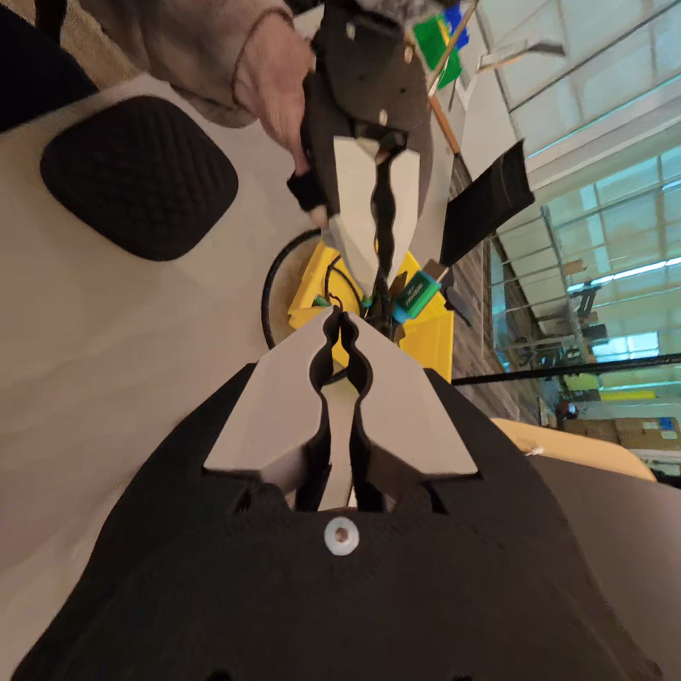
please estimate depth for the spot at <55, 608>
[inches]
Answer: 7.7 in
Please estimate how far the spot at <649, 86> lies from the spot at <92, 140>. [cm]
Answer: 583.8 cm
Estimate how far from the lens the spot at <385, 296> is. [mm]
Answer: 186 mm
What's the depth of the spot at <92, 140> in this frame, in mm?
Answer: 253 mm
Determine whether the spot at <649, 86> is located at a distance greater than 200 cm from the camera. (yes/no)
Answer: yes
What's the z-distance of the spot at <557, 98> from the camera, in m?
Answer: 3.727 m
